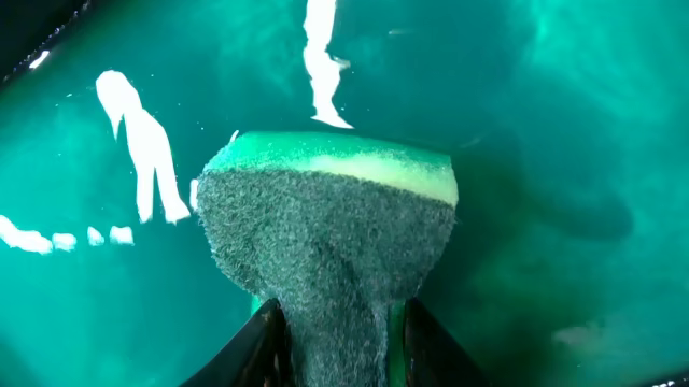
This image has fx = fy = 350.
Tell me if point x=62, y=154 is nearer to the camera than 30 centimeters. yes
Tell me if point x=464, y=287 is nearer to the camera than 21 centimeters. yes
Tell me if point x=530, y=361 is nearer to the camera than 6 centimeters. no
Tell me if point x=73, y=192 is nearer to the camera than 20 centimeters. yes
